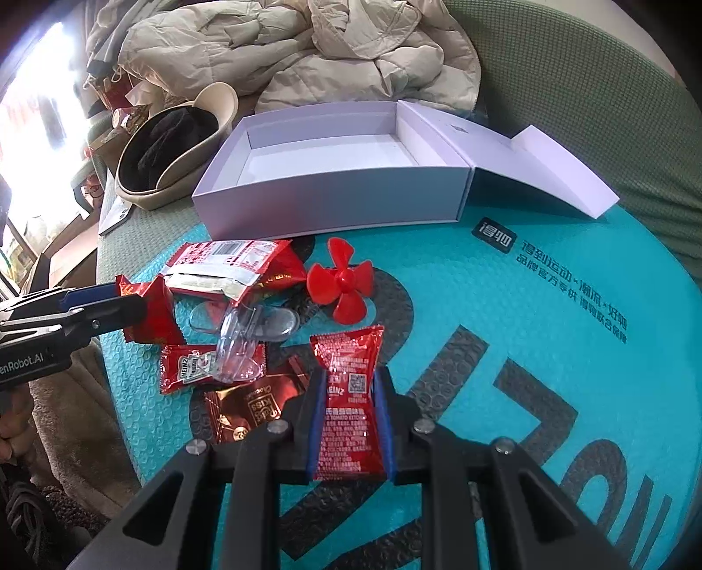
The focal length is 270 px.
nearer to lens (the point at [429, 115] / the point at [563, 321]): The point at [563, 321]
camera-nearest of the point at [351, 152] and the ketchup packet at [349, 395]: The ketchup packet at [349, 395]
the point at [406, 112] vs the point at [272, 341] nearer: The point at [272, 341]
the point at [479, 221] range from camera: 224 millimetres
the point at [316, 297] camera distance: 153 millimetres
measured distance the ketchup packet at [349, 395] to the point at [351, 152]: 301 millimetres
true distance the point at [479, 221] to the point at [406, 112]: 190 millimetres
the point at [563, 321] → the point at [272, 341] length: 213 millimetres
